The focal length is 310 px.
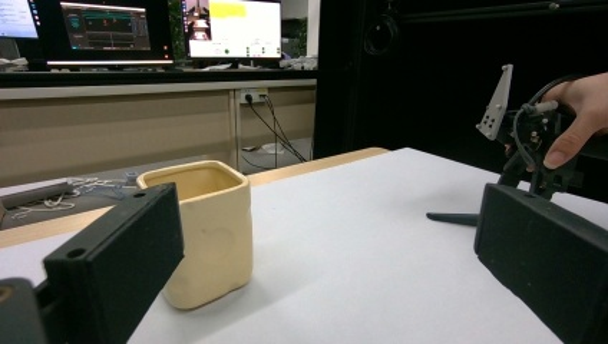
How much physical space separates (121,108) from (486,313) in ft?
5.073

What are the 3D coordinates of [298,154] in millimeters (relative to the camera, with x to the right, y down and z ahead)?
(-22, -110, 2025)

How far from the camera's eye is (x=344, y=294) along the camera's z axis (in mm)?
291

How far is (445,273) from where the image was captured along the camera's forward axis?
1.071ft

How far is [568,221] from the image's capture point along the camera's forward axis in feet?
0.223

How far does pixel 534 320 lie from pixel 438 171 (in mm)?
375

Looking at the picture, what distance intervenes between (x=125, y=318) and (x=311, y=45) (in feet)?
10.139

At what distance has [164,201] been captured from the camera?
8.4 centimetres

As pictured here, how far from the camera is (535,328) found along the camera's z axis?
261mm

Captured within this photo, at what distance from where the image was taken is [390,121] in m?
1.446

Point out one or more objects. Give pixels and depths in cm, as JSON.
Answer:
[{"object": "table", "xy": [380, 247], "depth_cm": 36.8}]

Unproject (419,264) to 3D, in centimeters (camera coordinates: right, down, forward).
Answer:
(12.8, 10.2, 33.9)

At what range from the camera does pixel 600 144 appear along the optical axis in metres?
0.319

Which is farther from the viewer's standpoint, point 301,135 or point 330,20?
point 301,135

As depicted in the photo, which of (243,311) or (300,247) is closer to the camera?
(243,311)

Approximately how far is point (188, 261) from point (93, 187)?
217.4cm

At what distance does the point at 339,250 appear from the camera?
358mm

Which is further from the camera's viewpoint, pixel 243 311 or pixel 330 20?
pixel 330 20
